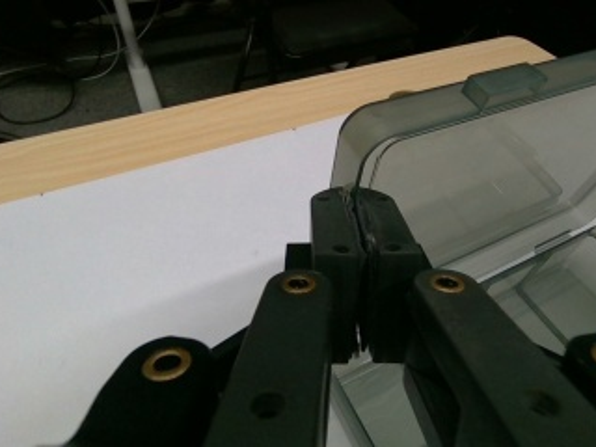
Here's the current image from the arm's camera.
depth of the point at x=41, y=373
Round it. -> 9 inches.
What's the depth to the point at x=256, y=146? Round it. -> 13 inches.
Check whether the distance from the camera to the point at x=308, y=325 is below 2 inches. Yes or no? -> No.
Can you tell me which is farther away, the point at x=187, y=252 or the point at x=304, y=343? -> The point at x=187, y=252.
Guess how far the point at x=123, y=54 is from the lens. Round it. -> 63 inches.
